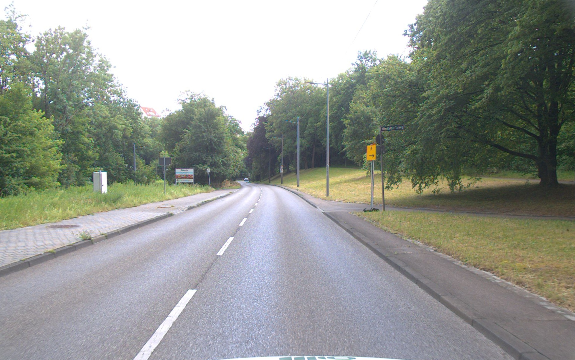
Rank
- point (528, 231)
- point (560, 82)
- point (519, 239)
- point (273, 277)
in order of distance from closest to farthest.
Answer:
point (273, 277) → point (519, 239) → point (528, 231) → point (560, 82)

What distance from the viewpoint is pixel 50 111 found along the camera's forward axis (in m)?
52.5

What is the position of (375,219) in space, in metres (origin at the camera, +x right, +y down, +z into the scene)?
(2.85, 1.39, 16.53)

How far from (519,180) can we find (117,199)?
24.3m

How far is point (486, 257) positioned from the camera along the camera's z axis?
823cm

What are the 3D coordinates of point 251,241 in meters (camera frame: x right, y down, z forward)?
(-1.01, 1.54, 12.08)

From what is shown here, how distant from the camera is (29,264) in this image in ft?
28.4

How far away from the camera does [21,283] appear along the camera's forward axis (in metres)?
7.45

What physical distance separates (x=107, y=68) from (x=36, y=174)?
71.3 feet

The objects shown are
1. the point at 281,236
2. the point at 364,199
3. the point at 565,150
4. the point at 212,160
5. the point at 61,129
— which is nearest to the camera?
the point at 281,236

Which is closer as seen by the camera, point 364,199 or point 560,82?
point 560,82

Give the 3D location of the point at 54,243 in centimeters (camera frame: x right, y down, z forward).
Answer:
(-548, 145, 1115)

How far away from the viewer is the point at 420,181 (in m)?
29.3

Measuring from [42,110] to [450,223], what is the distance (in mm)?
51940

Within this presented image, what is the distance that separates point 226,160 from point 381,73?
52.3 m

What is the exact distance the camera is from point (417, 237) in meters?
11.7

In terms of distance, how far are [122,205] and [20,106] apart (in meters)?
22.3

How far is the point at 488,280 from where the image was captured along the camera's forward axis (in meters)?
6.77

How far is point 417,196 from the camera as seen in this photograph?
28.4 meters

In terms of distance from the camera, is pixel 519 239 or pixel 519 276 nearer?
pixel 519 276

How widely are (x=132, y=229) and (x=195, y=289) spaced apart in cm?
872

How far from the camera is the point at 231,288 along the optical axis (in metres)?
6.95

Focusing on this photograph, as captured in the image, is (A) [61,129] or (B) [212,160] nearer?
(A) [61,129]
